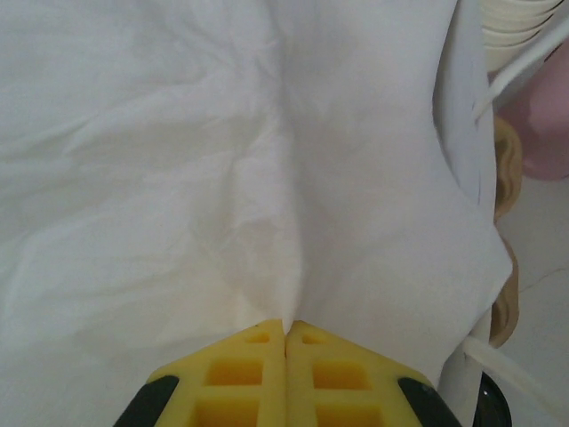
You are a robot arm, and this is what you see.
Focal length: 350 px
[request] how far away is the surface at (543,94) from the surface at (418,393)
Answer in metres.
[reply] Roughly 0.354 metres in a straight line.
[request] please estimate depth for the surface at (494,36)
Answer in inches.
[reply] 11.4 inches from the camera.
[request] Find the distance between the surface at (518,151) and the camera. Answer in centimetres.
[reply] Roughly 30.7 centimetres from the viewpoint.
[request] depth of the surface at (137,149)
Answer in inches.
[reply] 8.5 inches, roughly.
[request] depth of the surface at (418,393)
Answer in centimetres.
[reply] The surface at (418,393) sits about 5.9 centimetres away.
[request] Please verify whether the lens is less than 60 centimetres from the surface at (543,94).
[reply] yes
